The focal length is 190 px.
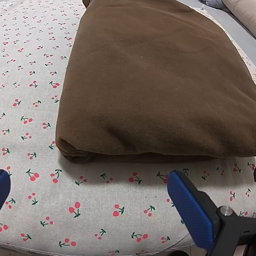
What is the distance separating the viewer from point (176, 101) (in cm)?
19.2

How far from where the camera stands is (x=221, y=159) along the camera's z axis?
23.2 cm

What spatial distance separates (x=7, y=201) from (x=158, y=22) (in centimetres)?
31.4

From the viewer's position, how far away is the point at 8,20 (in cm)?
37.3

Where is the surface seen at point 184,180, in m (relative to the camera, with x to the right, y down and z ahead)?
(0.034, 0.030, 0.103)

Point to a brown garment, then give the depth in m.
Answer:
(151, 78), 0.200 m

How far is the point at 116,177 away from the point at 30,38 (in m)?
0.34

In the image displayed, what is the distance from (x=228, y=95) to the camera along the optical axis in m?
0.20

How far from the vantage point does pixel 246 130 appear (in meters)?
0.19

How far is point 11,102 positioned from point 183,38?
0.887 ft

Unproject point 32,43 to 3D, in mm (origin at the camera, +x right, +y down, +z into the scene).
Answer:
(-191, -178, 324)

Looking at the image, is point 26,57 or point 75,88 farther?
point 26,57

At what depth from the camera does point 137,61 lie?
0.21m

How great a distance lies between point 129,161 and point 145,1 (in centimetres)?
26.9

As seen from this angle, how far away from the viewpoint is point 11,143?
20.3 centimetres

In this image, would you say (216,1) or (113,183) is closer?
(113,183)

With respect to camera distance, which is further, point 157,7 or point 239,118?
point 157,7

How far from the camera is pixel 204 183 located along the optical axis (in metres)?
0.21
